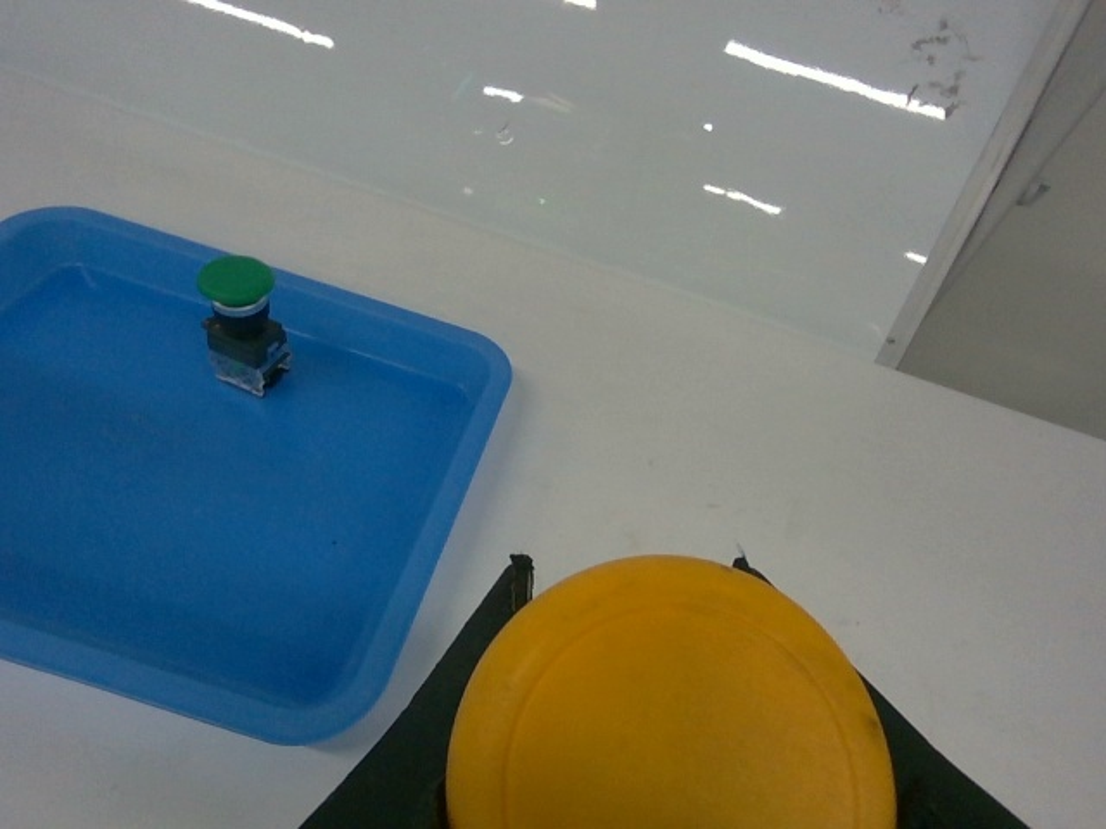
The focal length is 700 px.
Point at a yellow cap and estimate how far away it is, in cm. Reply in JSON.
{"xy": [662, 691], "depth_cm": 6.4}
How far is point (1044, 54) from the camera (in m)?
0.481
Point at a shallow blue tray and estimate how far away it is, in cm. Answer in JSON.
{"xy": [220, 551], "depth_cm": 33.9}
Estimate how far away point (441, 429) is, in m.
0.419
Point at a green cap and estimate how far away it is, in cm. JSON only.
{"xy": [232, 280], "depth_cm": 35.7}
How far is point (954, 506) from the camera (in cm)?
48.0
